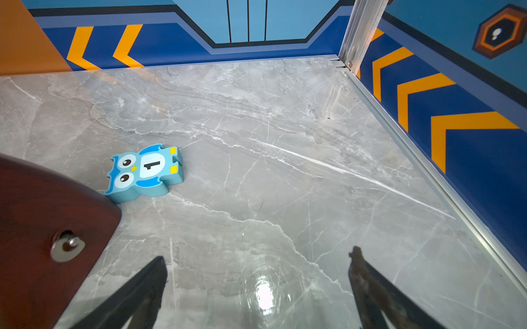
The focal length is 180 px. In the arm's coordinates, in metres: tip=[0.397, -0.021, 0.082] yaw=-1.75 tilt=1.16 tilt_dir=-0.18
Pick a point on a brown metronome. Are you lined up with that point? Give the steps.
Brown metronome: pixel (42, 228)
Where the gripper would land, going straight down: (257, 287)
Gap right in the image ≈ -0.139 m
Gap up in the image ≈ 0.021 m
Image right, in the arm's axes = (cos(yaw), sin(yaw)) = (cos(-1.75), sin(-1.75)) = (-0.178, -0.984)
Image up, in the arm's axes = (-sin(yaw), cos(yaw)) = (0.984, -0.178)
Move = gap right · image right + gap up · image up = -0.139 · (-0.178, -0.984) + 0.021 · (0.984, -0.178) = (0.045, 0.133) m
New position = tip + move = (0.397, -0.021) + (0.045, 0.133) = (0.442, 0.112) m
Length of the move = √(0.045² + 0.133²) = 0.140 m
Lined up (within 0.02 m)? 0.140 ≥ 0.02, so no
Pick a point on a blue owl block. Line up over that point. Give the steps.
Blue owl block: pixel (145, 173)
Where the gripper would land, going straight down: (257, 287)
Gap right in the image ≈ -0.115 m
Gap up in the image ≈ 0.087 m
Image right, in the arm's axes = (cos(yaw), sin(yaw)) = (cos(-1.75), sin(-1.75)) = (-0.178, -0.984)
Image up, in the arm's axes = (-sin(yaw), cos(yaw)) = (0.984, -0.178)
Move = gap right · image right + gap up · image up = -0.115 · (-0.178, -0.984) + 0.087 · (0.984, -0.178) = (0.106, 0.098) m
New position = tip + move = (0.397, -0.021) + (0.106, 0.098) = (0.503, 0.077) m
Length of the move = √(0.106² + 0.098²) = 0.144 m
Lined up already (within 0.02 m)? 0.144 ≥ 0.02, so no
